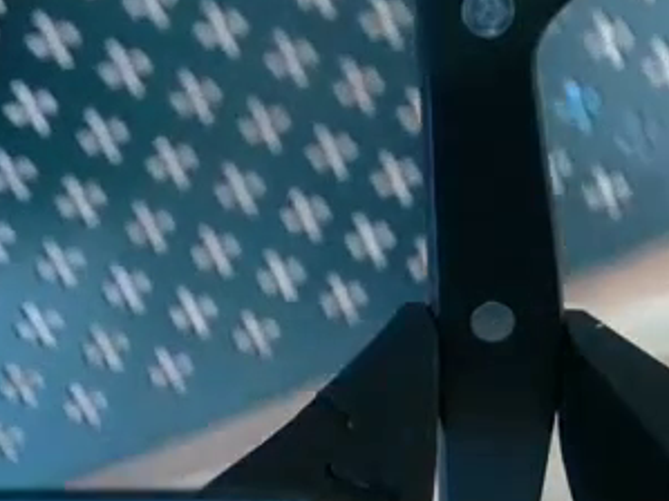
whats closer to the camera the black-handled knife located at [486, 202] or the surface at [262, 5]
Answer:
The black-handled knife located at [486, 202].
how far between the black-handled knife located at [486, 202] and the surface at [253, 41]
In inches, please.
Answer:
~1.8 in.
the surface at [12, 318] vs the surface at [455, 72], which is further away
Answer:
The surface at [12, 318].
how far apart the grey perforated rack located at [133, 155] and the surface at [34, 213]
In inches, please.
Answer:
~0.7 in.
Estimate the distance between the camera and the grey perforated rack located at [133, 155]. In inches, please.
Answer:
~4.5 in.
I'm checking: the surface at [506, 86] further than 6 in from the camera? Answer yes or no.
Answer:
No.
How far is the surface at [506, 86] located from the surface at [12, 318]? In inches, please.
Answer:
~3.5 in.
